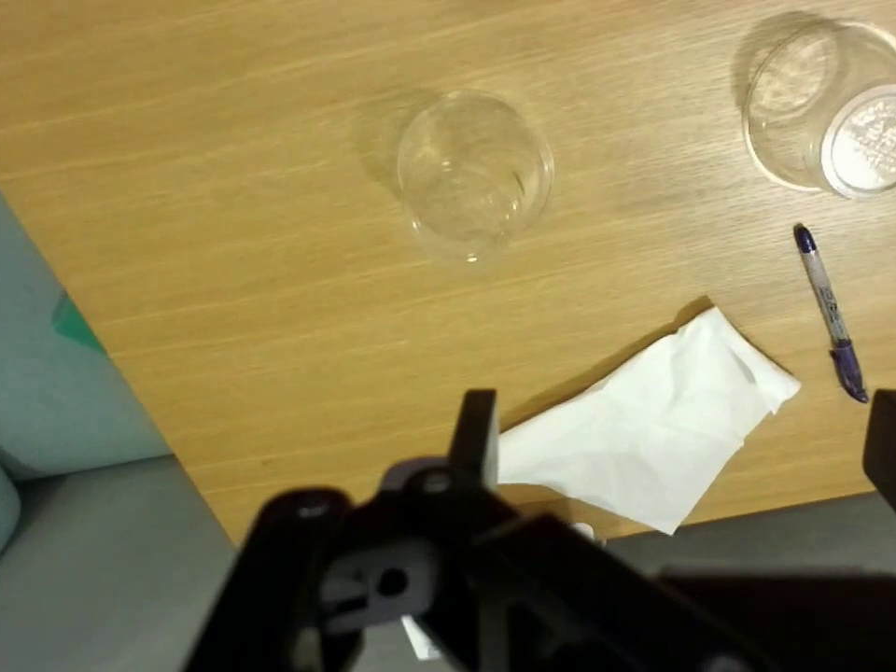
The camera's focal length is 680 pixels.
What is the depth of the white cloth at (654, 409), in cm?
50.6
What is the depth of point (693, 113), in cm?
38.7
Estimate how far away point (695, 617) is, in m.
0.076
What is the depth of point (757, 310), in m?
0.453
